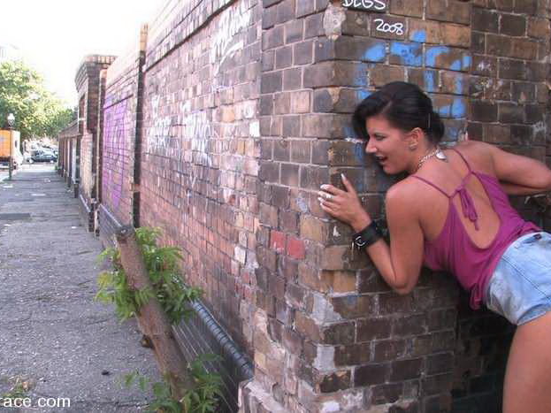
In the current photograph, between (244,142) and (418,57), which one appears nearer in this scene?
(418,57)

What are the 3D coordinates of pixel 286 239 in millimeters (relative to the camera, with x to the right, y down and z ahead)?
(48, 147, 2775)

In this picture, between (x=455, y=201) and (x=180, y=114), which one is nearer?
(x=455, y=201)

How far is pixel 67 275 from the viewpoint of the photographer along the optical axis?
890cm

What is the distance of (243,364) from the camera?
149 inches

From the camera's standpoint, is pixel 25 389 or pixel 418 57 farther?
pixel 25 389

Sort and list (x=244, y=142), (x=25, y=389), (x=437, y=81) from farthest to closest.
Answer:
1. (x=25, y=389)
2. (x=244, y=142)
3. (x=437, y=81)

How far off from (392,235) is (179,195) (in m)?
3.71

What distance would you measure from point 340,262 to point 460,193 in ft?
1.79

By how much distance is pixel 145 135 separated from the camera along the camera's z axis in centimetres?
795

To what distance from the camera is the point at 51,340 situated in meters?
6.07

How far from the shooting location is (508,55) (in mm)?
2968

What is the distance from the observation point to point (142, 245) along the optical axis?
3874mm

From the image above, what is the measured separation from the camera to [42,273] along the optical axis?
8963mm

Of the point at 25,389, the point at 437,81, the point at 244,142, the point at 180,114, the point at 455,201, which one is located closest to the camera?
the point at 455,201

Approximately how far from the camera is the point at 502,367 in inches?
121

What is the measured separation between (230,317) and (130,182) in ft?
16.0

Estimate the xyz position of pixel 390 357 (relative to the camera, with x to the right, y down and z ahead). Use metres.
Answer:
(0.49, 0.64, 2.62)

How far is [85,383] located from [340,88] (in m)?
3.71

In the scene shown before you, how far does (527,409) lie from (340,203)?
970mm

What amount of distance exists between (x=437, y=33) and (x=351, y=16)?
42 cm

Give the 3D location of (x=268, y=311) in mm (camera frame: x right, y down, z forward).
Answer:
(-34, 500, 2945)

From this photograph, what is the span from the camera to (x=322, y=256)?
8.14 feet
